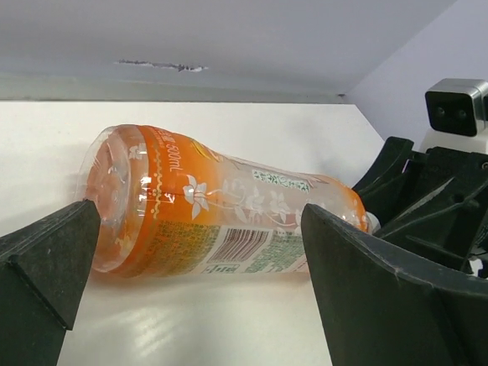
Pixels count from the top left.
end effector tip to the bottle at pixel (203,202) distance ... 0.004 metres
